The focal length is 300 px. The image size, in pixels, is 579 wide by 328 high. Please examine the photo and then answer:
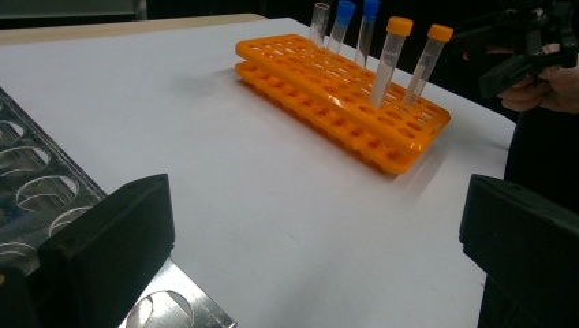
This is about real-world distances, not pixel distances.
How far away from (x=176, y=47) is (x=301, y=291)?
1.224 feet

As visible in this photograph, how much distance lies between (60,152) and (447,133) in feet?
1.402

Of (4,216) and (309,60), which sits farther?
(309,60)

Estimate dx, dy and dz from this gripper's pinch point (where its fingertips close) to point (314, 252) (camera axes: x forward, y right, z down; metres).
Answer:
(0.099, 0.008, 0.055)

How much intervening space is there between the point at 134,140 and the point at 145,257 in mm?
211

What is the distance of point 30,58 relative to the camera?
311 mm

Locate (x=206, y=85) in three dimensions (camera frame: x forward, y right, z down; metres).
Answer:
(0.355, -0.099, -0.095)

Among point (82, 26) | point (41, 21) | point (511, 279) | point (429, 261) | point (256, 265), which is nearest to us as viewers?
point (511, 279)

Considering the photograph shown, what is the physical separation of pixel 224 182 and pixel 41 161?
0.129m

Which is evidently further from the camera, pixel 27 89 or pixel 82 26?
pixel 82 26

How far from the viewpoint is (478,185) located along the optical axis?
78 mm

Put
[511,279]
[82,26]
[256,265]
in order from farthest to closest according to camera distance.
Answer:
1. [82,26]
2. [256,265]
3. [511,279]

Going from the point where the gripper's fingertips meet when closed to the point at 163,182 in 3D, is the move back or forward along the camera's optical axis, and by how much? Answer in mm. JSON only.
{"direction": "back", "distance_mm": 32}

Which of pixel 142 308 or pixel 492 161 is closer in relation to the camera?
pixel 142 308

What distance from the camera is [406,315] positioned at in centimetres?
19.2

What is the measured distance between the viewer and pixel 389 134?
0.893 ft

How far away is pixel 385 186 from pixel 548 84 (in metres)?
0.218

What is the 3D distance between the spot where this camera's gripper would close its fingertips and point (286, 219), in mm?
121

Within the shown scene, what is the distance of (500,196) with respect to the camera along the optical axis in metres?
0.072

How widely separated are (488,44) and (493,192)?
13.09 inches

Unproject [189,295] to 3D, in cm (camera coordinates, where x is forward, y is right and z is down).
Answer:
(9.8, -3.3, 4.4)

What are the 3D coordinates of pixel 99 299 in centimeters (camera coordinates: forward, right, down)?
(5.8, -3.8, 2.7)

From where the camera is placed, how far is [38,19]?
136.1 centimetres

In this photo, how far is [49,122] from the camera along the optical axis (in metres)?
0.247

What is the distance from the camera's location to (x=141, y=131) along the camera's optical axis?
0.265m

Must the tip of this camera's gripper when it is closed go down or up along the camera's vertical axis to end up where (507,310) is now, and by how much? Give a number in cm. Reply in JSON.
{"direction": "down", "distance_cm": 2.8}

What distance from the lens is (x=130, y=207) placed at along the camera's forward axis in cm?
6.8
